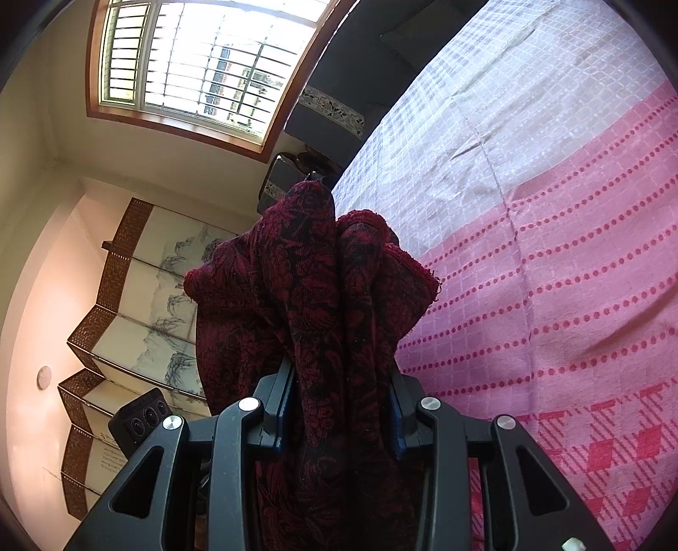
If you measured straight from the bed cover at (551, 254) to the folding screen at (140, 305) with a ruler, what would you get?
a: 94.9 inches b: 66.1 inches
a

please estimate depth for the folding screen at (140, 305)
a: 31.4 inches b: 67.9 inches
b

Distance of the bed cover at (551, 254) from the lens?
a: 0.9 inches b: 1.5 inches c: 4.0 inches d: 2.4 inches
c

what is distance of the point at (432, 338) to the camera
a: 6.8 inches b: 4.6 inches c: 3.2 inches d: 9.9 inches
a

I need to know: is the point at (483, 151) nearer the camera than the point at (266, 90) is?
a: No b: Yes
b

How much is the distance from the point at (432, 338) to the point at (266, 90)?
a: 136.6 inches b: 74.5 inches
b

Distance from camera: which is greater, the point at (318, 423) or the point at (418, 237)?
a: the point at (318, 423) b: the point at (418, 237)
b

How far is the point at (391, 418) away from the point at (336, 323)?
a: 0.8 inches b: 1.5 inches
b

